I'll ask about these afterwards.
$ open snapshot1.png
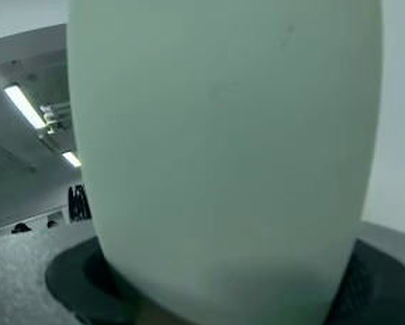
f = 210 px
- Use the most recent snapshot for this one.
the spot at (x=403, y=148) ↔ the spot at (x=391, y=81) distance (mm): 215
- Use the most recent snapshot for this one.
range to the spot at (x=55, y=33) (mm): 1052
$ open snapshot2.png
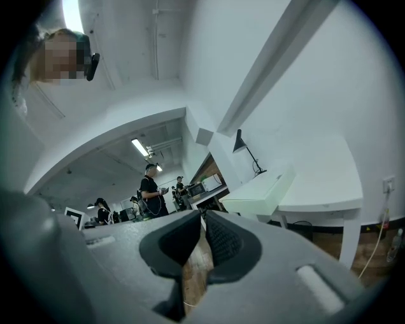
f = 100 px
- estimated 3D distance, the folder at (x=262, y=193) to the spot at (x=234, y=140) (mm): 1078
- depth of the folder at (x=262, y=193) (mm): 289
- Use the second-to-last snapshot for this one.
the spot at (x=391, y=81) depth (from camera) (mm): 431
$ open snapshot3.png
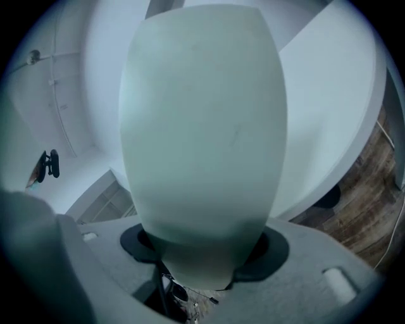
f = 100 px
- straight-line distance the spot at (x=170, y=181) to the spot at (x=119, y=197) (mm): 3488
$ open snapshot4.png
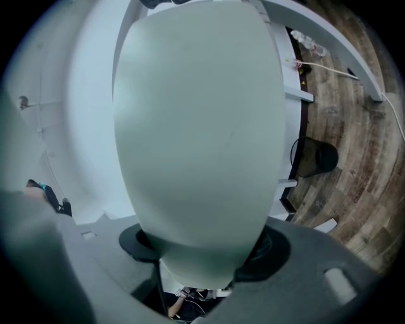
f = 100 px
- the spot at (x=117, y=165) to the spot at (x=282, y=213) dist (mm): 1578
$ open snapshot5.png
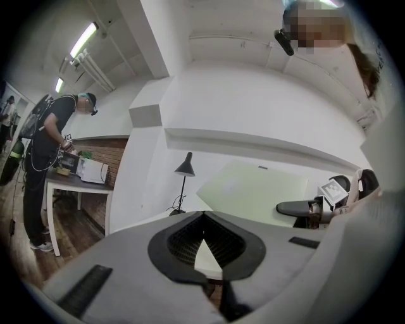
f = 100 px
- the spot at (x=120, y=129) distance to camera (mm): 1060
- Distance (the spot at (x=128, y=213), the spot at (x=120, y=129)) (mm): 1105
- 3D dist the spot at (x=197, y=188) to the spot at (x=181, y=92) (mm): 1160
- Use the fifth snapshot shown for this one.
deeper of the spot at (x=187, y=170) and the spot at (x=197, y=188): spot at (x=197, y=188)
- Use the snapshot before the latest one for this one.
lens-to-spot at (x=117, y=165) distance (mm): 690
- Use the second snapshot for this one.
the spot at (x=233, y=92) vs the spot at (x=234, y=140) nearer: spot at (x=233, y=92)
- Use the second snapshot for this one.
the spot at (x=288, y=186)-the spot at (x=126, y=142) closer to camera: spot at (x=288, y=186)
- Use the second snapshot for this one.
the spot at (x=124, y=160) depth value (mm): 4054
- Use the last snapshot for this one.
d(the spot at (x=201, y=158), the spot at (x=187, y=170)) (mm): 353
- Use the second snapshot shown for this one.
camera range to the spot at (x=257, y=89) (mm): 675
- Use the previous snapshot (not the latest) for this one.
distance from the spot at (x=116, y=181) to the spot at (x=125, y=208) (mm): 321
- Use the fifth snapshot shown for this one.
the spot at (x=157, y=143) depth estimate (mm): 832
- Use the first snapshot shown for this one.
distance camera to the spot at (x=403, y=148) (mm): 486
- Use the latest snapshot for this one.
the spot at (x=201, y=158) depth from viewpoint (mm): 940
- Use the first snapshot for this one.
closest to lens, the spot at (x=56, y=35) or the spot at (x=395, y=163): spot at (x=395, y=163)
